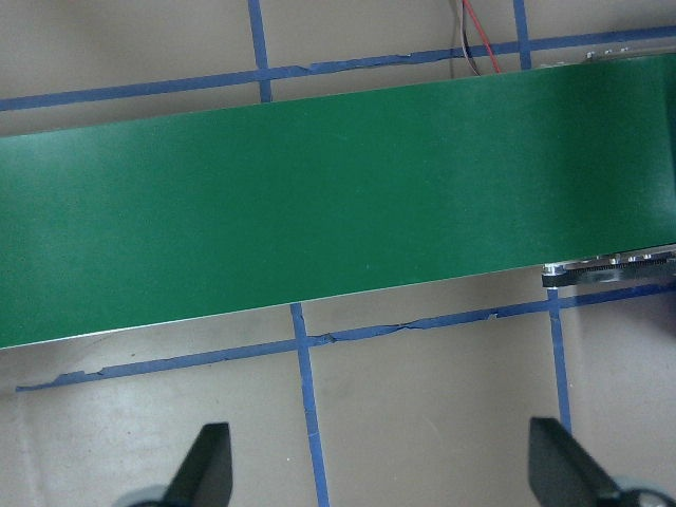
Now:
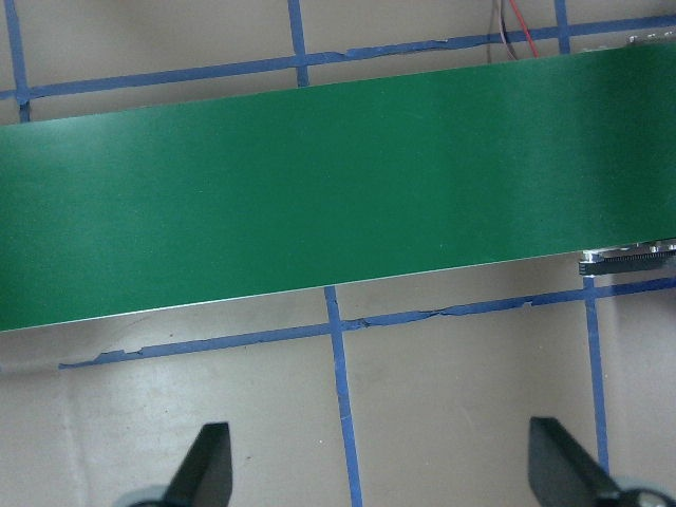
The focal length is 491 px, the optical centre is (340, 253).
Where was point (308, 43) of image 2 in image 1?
[271, 58]
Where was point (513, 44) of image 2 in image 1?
[475, 59]
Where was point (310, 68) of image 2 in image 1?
[273, 82]
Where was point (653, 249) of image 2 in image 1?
[612, 261]
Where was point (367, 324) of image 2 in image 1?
[333, 339]
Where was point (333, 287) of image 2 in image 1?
[301, 303]
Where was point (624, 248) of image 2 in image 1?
[585, 261]
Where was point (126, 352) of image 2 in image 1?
[86, 373]
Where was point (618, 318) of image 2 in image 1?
[582, 328]
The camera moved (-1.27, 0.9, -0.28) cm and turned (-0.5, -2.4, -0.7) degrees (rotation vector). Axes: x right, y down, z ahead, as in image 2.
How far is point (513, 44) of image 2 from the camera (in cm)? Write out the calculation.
Match in image 1: (475, 59)
Lens distortion: small
Corrected for the turn = (475, 59) rotated by (0.5, 2.4, 0.7) degrees = (500, 53)
Disparity in x = 500 - 513 = -13 px
Pixels from centre = 500 - 340 = 160 px
Depth = (focal length * move right - pixels from centre * move ahead) / disparity = (491 * (-1.27) - 160 * (-0.28)) / (-13) = (-623.57 - (-44.8)) / (-13) = -578.77 / (-13) = 44.5 cm
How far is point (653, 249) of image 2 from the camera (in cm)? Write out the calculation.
Match in image 1: (612, 261)
Lens distortion: small
Corrected for the turn = (612, 261) rotated by (0.5, 2.4, 0.7) degrees = (639, 260)
Disparity in x = 639 - 653 = -14 px
Pixels from centre = 639 - 340 = 299 px
Depth = (focal length * move right - pixels from centre * move ahead) / disparity = (491 * (-1.27) - 299 * (-0.28)) / (-14) = (-623.57 - (-83.72)) / (-14) = -539.85 / (-14) = 38.6 cm
